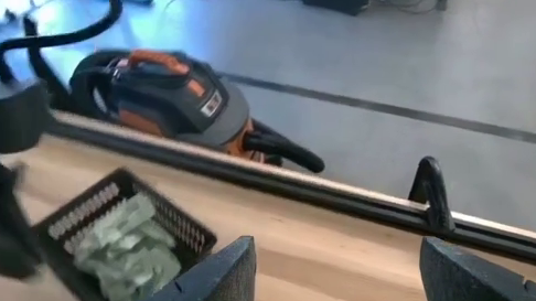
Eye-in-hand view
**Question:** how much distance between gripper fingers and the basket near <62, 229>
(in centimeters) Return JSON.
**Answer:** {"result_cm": 36.2}

